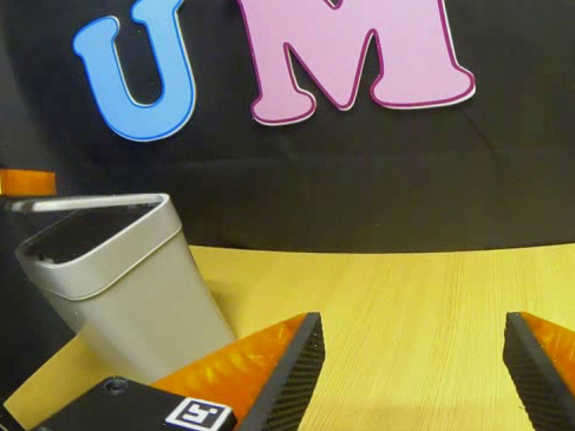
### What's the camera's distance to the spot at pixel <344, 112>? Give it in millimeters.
About 566 millimetres.

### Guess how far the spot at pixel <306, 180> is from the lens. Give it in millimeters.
About 672 millimetres.

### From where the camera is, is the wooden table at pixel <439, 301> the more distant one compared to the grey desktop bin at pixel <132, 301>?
Yes.

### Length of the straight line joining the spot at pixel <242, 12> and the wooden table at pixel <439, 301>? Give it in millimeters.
About 612 millimetres.

